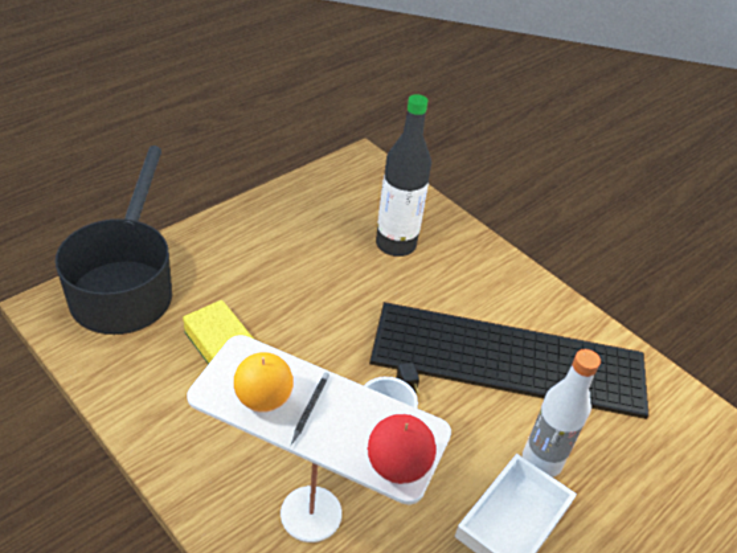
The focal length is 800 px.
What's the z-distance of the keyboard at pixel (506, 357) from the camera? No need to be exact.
~1.3 m

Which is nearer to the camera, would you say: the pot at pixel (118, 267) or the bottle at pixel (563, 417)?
the bottle

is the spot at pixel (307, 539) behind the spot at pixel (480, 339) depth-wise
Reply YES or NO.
NO

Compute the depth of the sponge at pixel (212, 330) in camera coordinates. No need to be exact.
~1.2 m

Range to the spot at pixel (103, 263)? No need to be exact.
~1.3 m

